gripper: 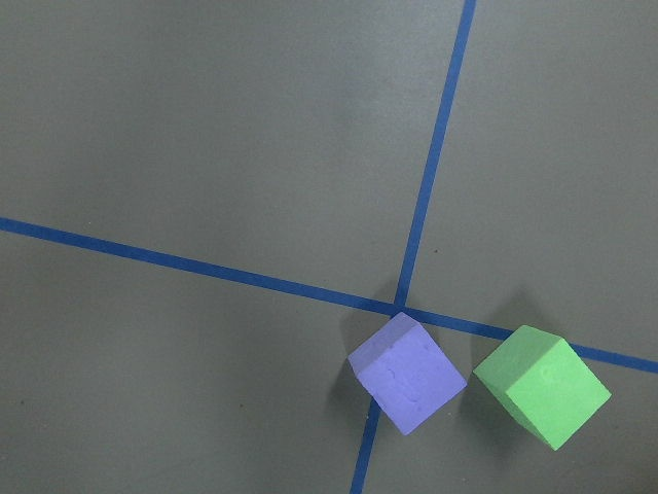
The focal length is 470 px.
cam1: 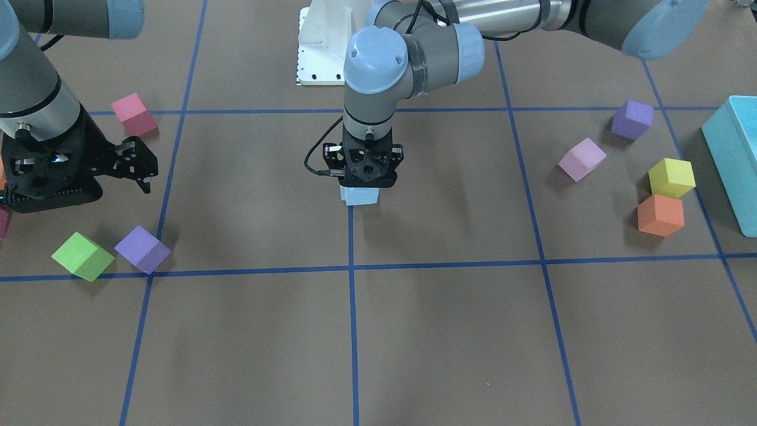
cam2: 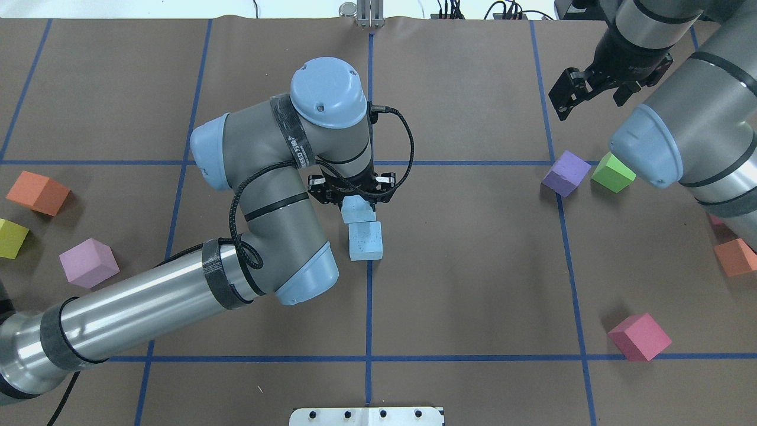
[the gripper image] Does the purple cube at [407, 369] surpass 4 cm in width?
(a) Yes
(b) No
a
